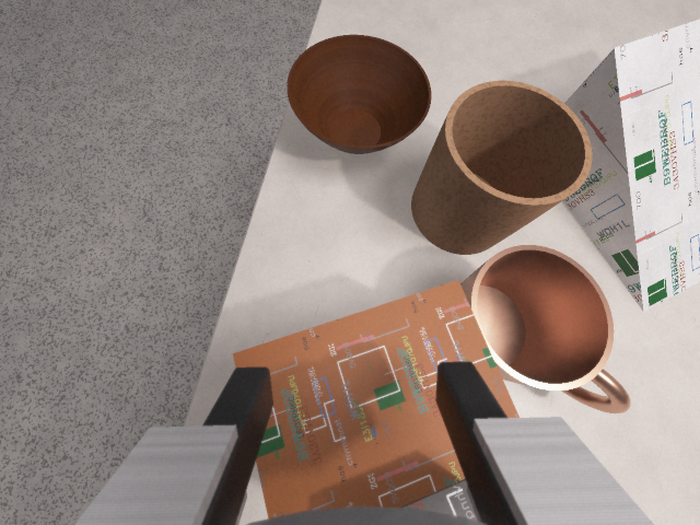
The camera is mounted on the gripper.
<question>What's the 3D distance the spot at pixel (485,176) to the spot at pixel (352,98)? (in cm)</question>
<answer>15</answer>
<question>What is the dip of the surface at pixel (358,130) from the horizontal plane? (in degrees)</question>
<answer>0</answer>
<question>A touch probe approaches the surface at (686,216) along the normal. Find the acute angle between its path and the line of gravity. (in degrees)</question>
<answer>30</answer>
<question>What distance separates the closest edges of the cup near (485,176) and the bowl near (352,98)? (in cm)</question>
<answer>2</answer>
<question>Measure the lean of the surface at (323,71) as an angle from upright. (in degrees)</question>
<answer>33</answer>
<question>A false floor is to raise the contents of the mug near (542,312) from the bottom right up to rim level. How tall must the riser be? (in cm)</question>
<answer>7</answer>
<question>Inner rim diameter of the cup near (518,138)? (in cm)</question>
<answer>9</answer>
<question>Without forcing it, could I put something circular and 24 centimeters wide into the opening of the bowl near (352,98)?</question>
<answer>nope</answer>
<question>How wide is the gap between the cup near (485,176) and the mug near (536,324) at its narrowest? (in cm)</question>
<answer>2</answer>
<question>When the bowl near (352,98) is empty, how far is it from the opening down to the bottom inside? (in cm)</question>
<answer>5</answer>
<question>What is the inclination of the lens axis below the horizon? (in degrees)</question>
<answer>72</answer>
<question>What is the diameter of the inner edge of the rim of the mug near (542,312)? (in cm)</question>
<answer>8</answer>
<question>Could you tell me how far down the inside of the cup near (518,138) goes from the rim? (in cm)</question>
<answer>9</answer>
